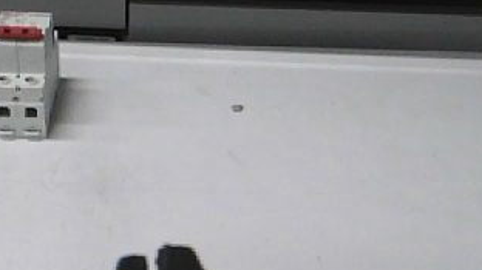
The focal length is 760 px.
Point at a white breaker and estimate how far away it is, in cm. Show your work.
Position in the image: (22, 36)
Edges: (24, 13), (24, 138)
Apparent span = 138 - 13 = 125 px
Real span: about 8.2 cm
Depth = focal length * real span / apparent span = 760 * 8.2 / 125 = 49.9 cm
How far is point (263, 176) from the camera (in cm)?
47.8
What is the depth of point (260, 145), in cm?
50.5
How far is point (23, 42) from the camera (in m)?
0.479
